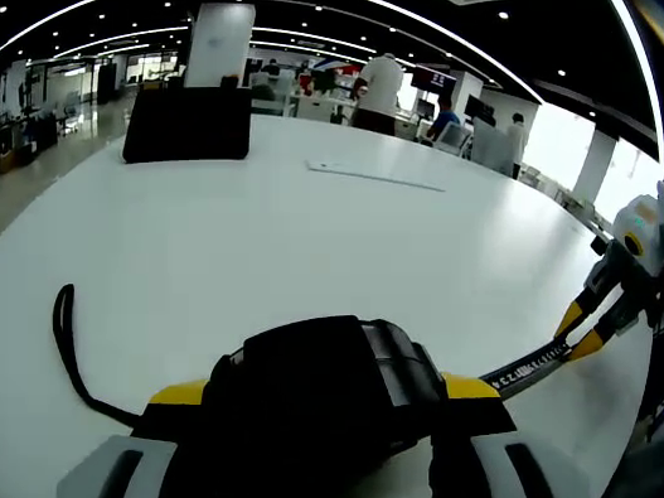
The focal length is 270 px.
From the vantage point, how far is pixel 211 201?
0.276 metres

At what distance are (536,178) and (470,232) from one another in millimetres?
5589

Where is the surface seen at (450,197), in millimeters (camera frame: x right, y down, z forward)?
(224, -98, 464)

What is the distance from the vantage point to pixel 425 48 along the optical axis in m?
4.734

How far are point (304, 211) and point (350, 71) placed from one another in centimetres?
623.8

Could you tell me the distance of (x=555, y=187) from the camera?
3770 millimetres

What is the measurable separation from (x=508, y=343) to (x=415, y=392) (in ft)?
0.601

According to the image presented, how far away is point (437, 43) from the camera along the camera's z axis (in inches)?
161.84

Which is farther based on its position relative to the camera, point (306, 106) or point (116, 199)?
point (306, 106)

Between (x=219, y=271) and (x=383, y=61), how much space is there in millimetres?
2803

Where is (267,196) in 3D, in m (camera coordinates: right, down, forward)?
(-0.077, -0.063, 0.310)

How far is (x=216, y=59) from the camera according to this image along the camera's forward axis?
3623 mm

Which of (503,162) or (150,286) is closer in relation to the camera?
(150,286)

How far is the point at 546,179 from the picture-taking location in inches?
155.51

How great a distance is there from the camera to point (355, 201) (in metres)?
0.346

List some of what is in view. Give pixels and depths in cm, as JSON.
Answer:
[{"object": "blade", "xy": [528, 368], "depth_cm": 16.3}, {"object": "black tape measure case", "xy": [314, 397], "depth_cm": 5.8}]

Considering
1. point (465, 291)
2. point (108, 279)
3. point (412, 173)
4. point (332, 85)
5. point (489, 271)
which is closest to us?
point (108, 279)

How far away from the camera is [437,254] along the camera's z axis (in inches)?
11.13
